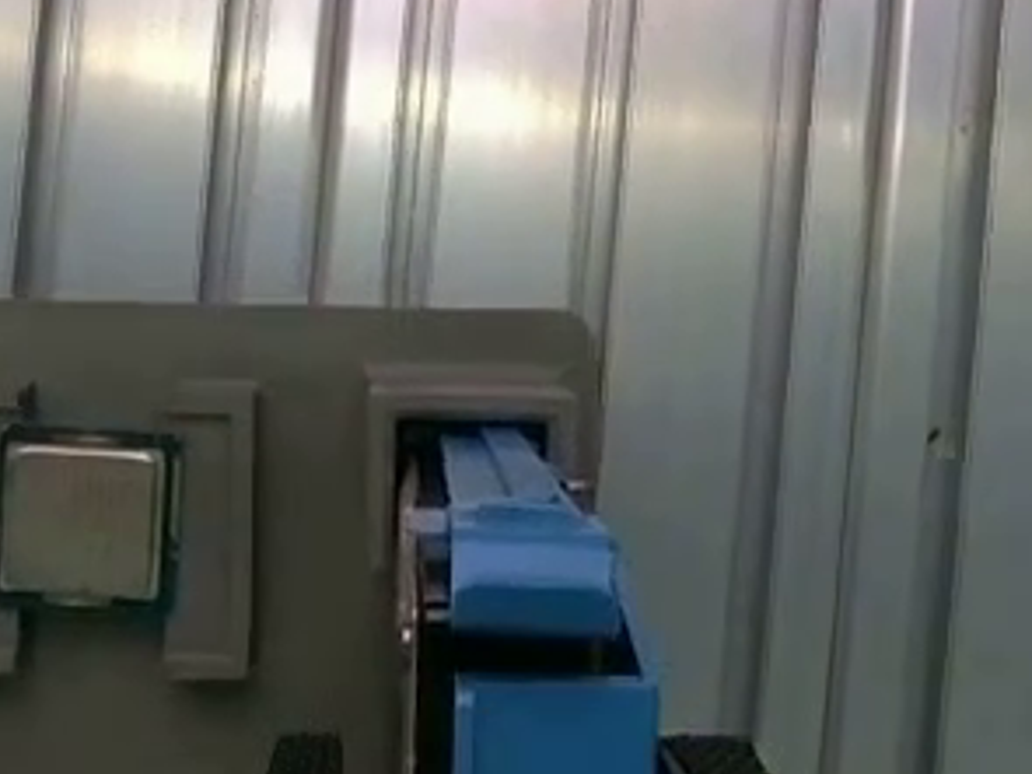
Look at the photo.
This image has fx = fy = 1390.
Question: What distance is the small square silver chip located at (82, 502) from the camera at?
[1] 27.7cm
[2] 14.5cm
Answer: 1

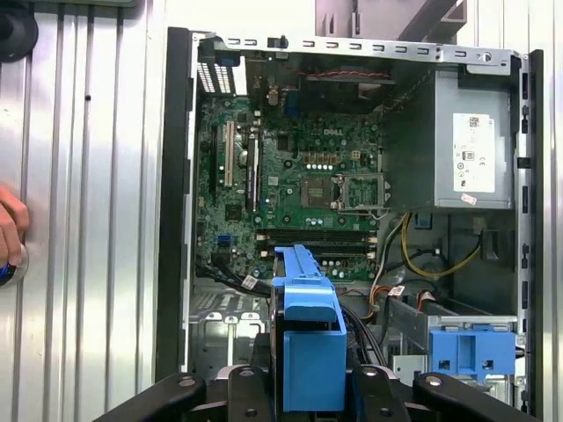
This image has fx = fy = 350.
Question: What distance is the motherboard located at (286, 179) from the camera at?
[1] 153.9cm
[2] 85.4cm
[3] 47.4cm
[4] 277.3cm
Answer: 3

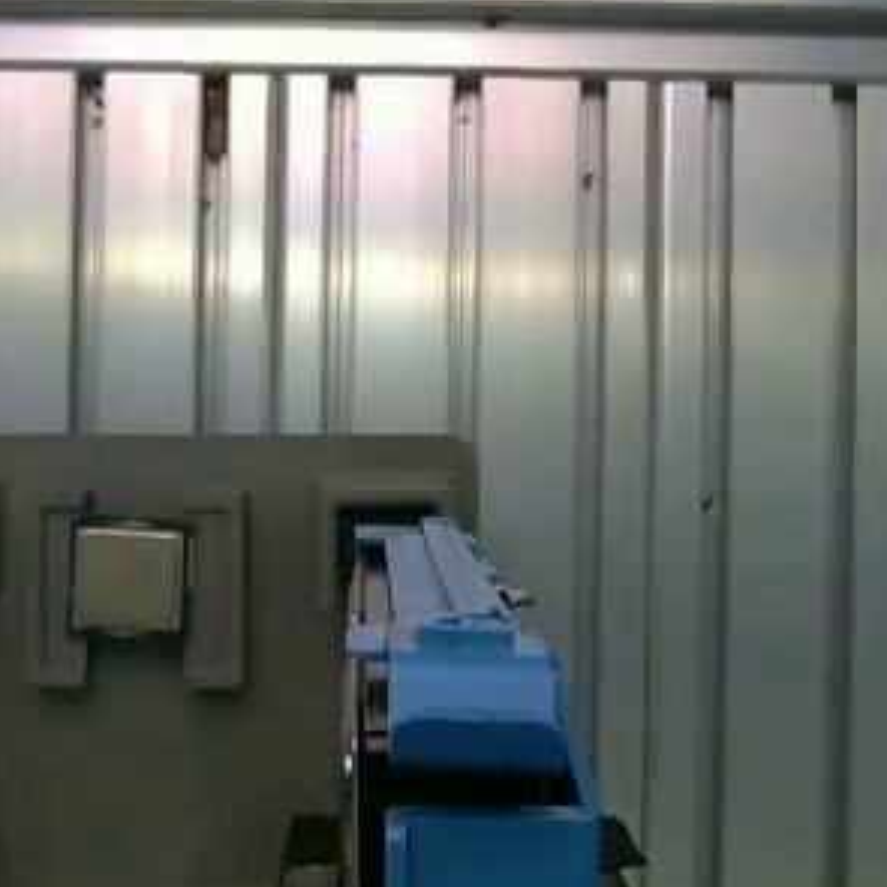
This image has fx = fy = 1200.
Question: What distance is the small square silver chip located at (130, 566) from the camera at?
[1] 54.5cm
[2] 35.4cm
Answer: 2

